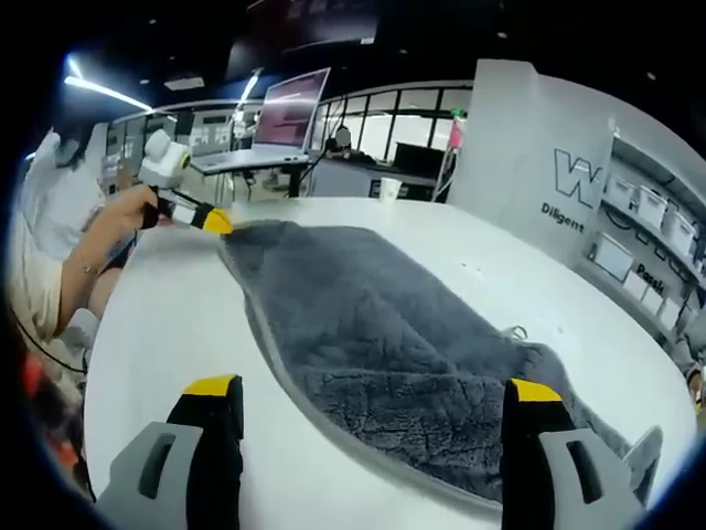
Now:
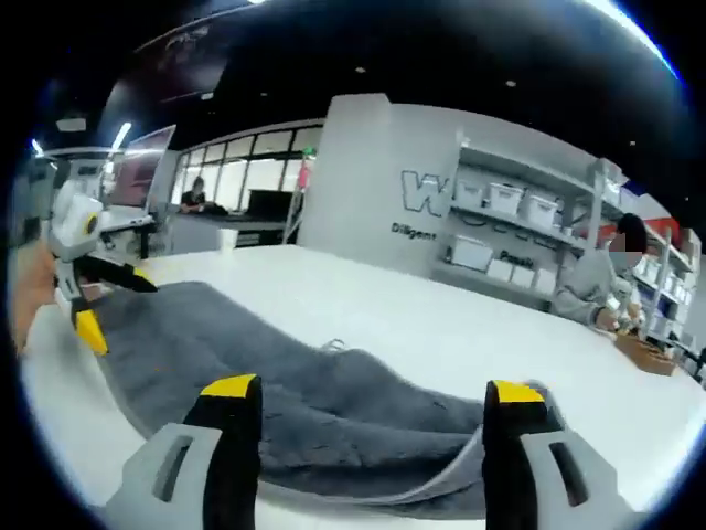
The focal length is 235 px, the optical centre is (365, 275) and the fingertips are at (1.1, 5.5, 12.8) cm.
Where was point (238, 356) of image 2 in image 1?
[426, 323]
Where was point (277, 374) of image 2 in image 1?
[468, 355]
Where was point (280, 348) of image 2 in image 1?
[468, 323]
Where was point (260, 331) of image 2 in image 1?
[445, 298]
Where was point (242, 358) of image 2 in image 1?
[429, 327]
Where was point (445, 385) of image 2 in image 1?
[600, 407]
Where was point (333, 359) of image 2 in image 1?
[524, 351]
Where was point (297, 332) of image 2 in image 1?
[477, 307]
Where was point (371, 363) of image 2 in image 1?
[557, 365]
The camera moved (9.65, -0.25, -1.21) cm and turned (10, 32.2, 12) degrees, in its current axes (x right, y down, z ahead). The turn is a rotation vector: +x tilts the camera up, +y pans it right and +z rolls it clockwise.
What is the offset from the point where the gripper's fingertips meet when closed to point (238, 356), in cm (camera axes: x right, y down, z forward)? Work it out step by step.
Same point in image 1: (426, 323)
Lens distortion: too large to triangulate
Depth by eye ≈ 24.0 cm
Right of the camera ≈ -15.2 cm
Down from the camera ≈ 9.7 cm
Offset = (right, down, depth) - fingertips = (-15.2, 9.7, 24.0) - (1.1, 5.5, 12.8) = (-16.3, 4.2, 11.2) cm
If I closed now, would that point be between the fingertips? no
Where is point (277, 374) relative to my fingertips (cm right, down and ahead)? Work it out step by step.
Same point in image 1: (468, 355)
Lens distortion: too large to triangulate
Depth by eye ≈ 23.0 cm
Right of the camera ≈ -9.8 cm
Down from the camera ≈ 11.0 cm
Offset = (right, down, depth) - fingertips = (-9.8, 11.0, 23.0) - (1.1, 5.5, 12.8) = (-10.9, 5.5, 10.2) cm
If I closed now, would that point be between the fingertips? no
